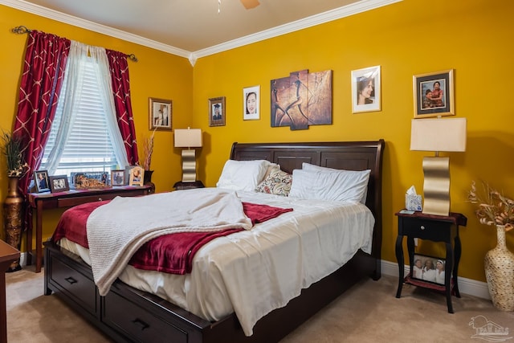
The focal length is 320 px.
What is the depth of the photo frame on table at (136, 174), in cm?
409.8
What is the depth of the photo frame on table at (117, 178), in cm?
405.1
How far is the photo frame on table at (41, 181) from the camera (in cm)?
340.0
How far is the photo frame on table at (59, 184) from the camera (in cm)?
349.0
